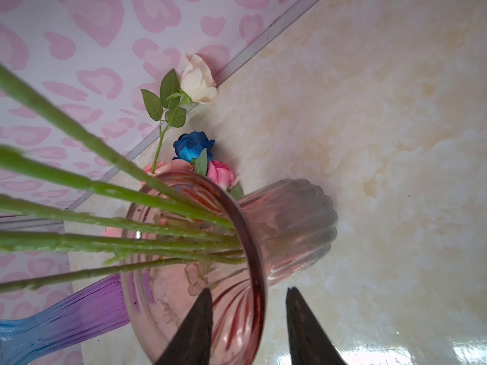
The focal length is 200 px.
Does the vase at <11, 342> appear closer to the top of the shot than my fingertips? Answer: No.
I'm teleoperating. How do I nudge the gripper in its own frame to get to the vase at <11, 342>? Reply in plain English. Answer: In the end effector's own frame, reaching the vase at <11, 342> takes a move of 34.6 cm left, 24.2 cm down and 11.0 cm forward.
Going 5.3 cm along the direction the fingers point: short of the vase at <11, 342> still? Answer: yes
